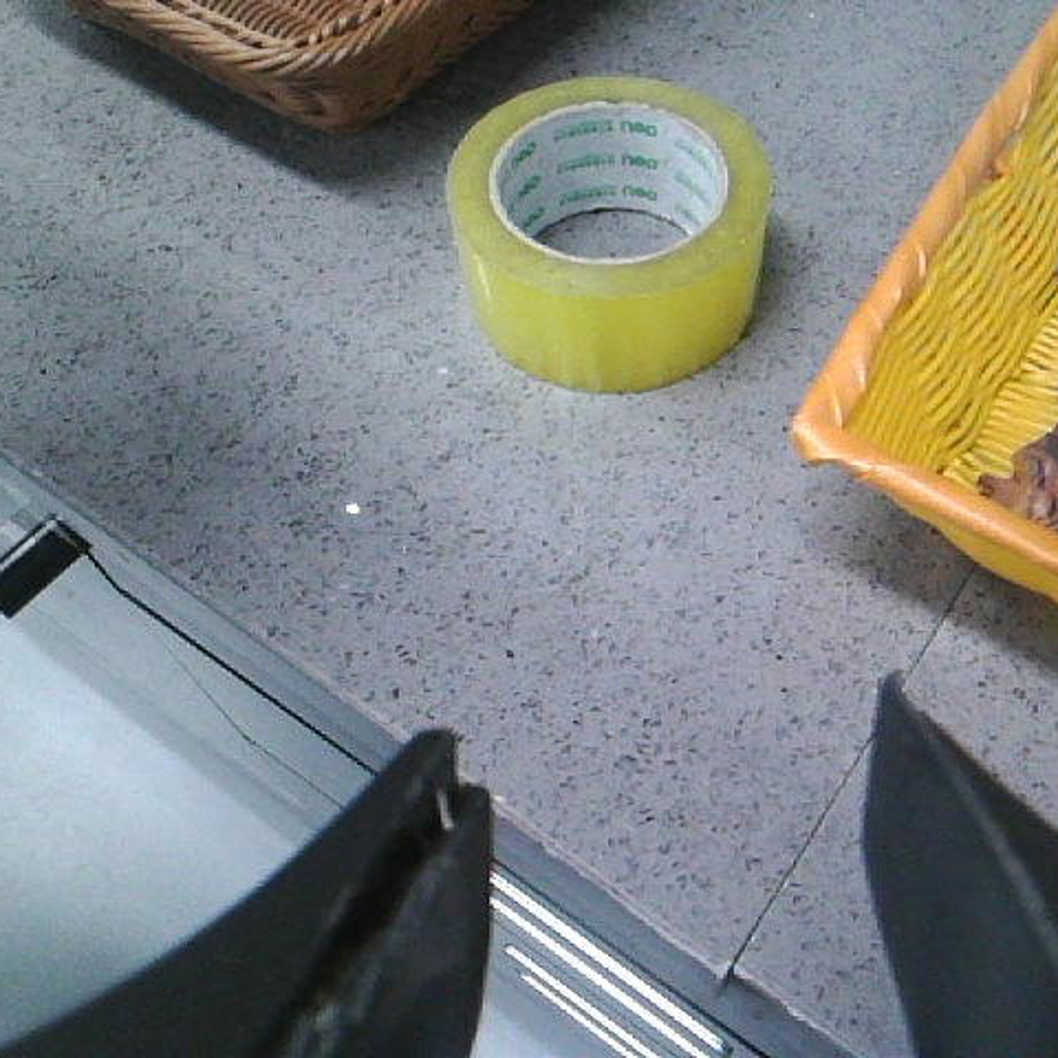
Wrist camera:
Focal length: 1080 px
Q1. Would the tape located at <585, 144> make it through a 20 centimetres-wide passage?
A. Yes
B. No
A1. A

